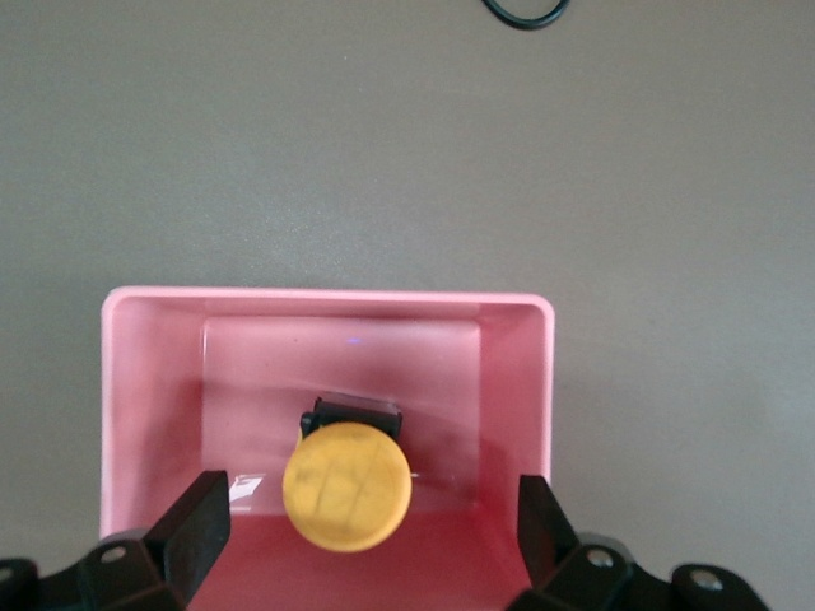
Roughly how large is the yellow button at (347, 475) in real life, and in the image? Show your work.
True span ≈ 3.8 cm
Opposite edges: (347, 423), (347, 551)
Span in the image = 551 − 423 = 128 px
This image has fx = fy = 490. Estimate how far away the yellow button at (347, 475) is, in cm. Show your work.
Depth = focal length × true span / span in the image = 490 × 3.8 / 128 = 14.5 cm
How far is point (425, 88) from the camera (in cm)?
23.4
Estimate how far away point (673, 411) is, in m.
0.245
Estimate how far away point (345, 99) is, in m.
0.231
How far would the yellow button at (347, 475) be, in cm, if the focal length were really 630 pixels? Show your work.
Depth = focal length × true span / span in the image = 630 × 3.8 / 128 = 18.7 cm
